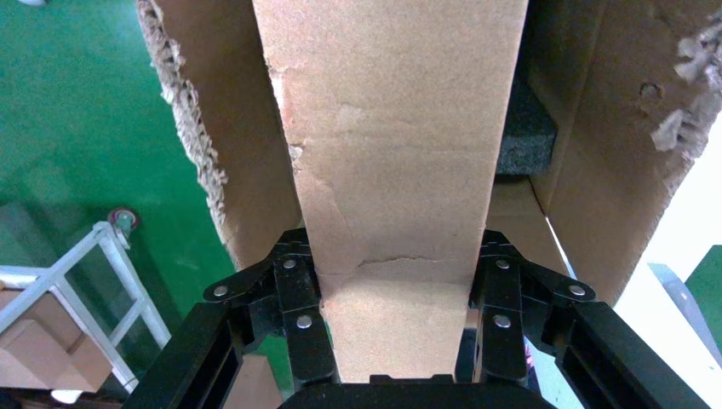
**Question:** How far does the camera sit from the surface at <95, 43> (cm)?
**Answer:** The camera is 95 centimetres from the surface at <95, 43>.

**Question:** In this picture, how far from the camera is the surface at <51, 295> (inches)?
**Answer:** Close to 39 inches.

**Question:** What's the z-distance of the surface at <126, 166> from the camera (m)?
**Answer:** Around 1.18 metres.

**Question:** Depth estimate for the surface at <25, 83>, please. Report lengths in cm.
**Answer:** The depth is 104 centimetres.

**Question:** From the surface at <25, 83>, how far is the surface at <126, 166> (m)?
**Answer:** About 0.33 metres, straight-line.

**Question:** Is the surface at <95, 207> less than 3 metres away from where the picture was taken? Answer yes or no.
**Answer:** Yes

